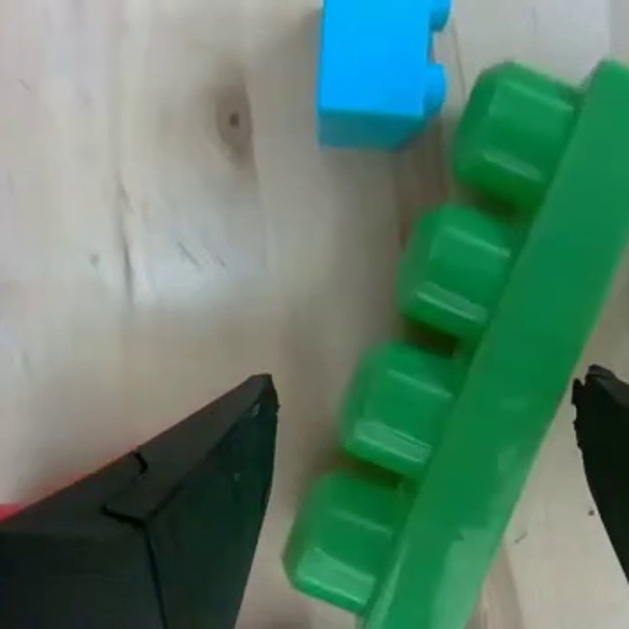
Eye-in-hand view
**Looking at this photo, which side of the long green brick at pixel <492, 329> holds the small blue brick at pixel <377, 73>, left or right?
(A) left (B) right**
(A) left

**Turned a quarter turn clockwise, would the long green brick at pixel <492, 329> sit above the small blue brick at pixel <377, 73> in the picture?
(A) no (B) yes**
(A) no

